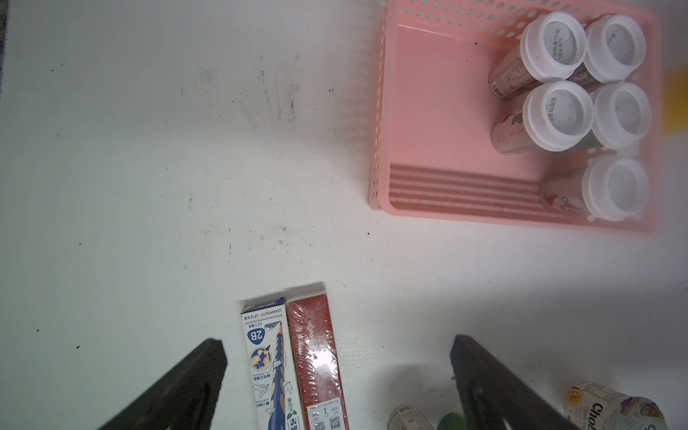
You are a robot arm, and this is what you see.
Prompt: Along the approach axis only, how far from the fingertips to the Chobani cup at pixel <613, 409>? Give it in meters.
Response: 0.095 meters

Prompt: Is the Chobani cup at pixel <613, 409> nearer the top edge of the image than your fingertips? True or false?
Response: false

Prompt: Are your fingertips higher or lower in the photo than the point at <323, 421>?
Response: higher

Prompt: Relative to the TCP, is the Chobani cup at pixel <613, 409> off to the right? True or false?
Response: true

